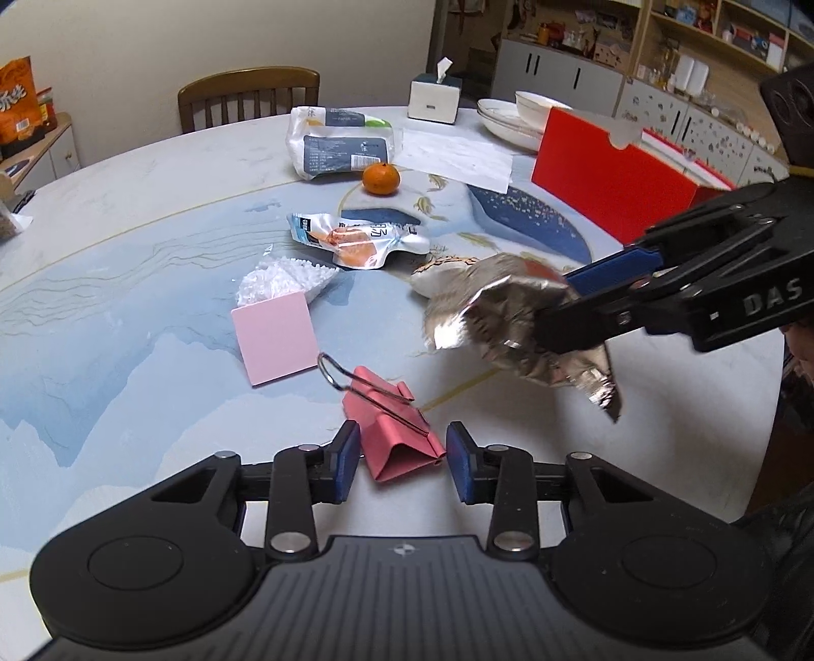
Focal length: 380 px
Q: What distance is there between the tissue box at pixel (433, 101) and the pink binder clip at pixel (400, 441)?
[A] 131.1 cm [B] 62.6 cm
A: B
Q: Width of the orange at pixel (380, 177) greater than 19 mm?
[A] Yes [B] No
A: A
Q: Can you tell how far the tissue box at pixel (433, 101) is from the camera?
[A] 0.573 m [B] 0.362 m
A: A
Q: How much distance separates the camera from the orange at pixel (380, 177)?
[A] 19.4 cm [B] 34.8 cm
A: B
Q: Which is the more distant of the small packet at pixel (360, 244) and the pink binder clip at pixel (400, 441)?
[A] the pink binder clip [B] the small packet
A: B
